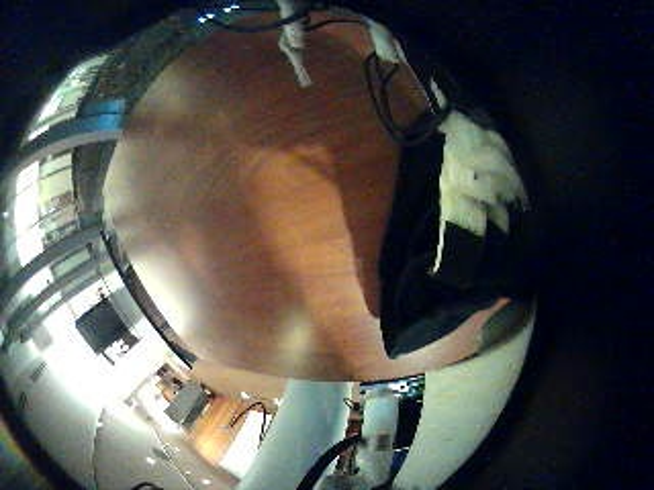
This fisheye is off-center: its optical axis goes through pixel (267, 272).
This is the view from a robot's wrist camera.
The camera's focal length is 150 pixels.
What's the depth of the point at (199, 301) in this frame? A rough figure will do.

Looks like 10 inches.

What's the depth of the point at (152, 164) in this frame? A rough figure will do.

Looks like 6 inches.

What's the depth of the point at (340, 158) in this frame? A rough figure will do.

Looks like 4 inches.

What's the depth of the point at (193, 395) in this frame? A rough figure will do.

Looks like 149 inches.

What's the depth of the point at (358, 172) in this frame? A rough figure will do.

Looks like 4 inches.

What's the depth of the point at (152, 327) in this frame? A rough figure will do.

Looks like 23 inches.

